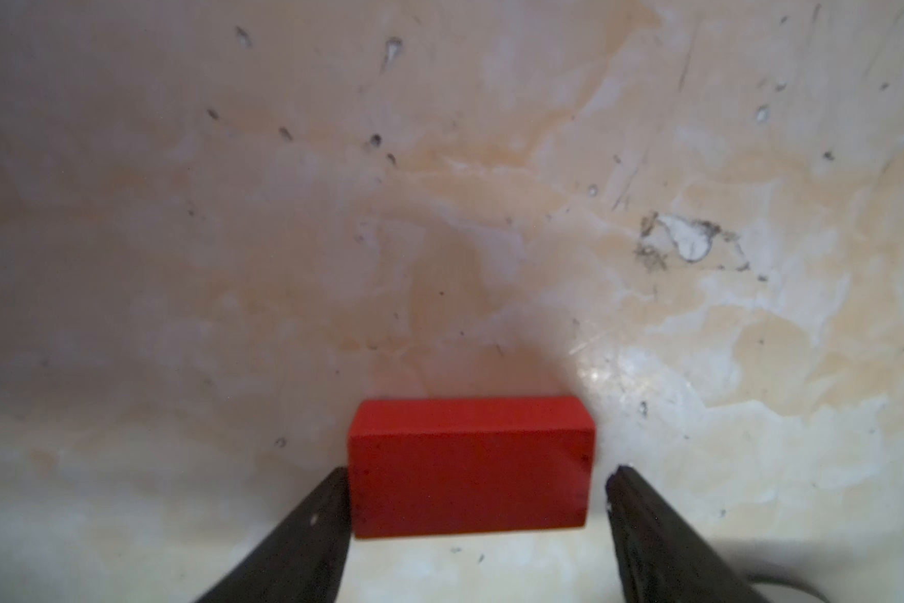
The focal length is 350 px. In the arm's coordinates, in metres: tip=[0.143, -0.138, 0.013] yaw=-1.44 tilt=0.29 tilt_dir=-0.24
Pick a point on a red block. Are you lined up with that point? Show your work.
Red block: pixel (470, 445)
Going straight down, the gripper lands at: (481, 487)
Gap right in the picture ≈ -0.003 m
Gap up in the picture ≈ 0.018 m
Picture right, in the arm's axes = (cos(yaw), sin(yaw)) = (cos(-1.44), sin(-1.44)) = (0.130, -0.991)
Picture up, in the arm's axes = (-sin(yaw), cos(yaw)) = (0.991, 0.130)
Move = gap right × picture right + gap up × picture up = -0.003 × (0.130, -0.991) + 0.018 × (0.991, 0.130) = (0.017, 0.005) m
Target = tip + move = (0.143, -0.138) + (0.017, 0.005) = (0.160, -0.133) m
Distance to move = √(0.017² + 0.005²) = 0.018 m
Lined up (within 0.02 m)? 0.018 < 0.02, so yes
